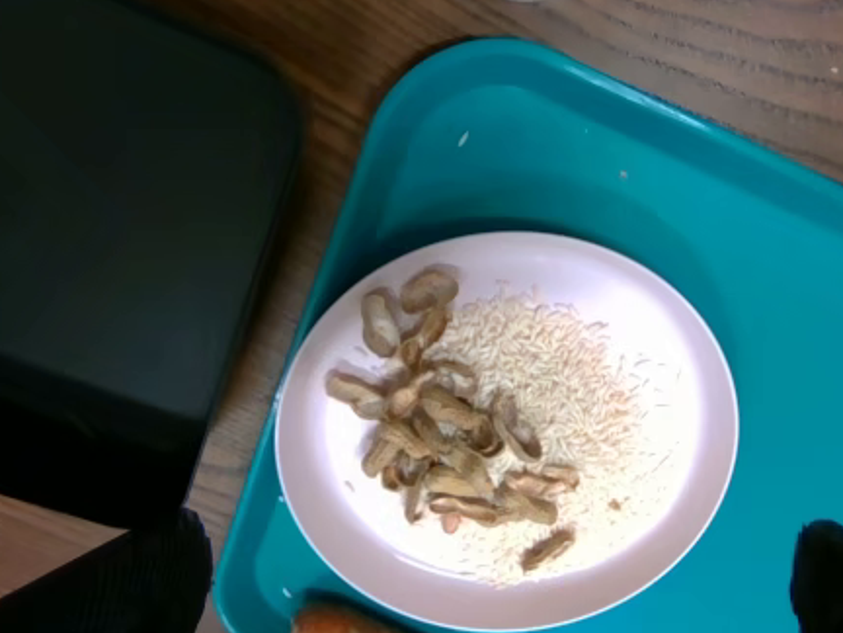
For the fingertips to be even with the plate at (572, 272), the arm must advance 15.8 cm.
The lateral offset of the plate from the gripper fingertips is 2.7 cm right.
